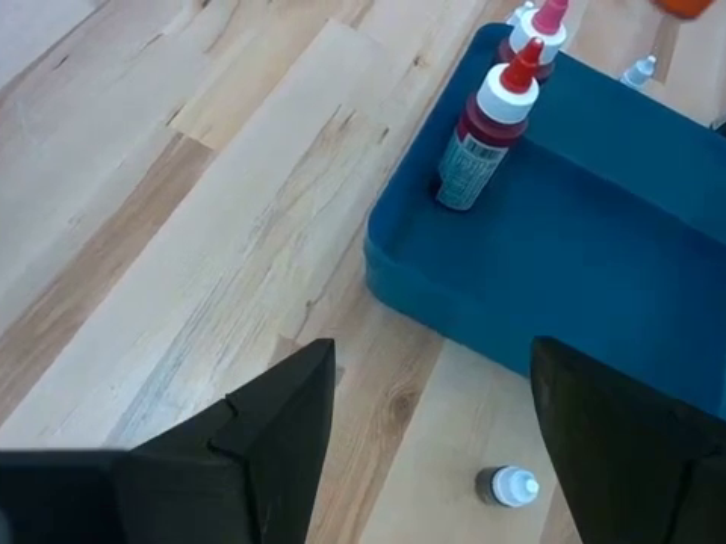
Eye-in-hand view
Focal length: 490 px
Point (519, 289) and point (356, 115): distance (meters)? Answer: Between point (519, 289) and point (356, 115), the distance is 0.162 meters.
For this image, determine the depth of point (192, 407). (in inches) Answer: The camera sees point (192, 407) at a depth of 9.9 inches.
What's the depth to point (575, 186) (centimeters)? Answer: The range from the camera to point (575, 186) is 34.5 centimeters.
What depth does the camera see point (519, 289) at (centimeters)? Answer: From the lens, point (519, 289) is about 30.6 centimeters away.
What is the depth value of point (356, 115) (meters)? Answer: The camera is separated from point (356, 115) by 0.341 meters.
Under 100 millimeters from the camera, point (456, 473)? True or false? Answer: false
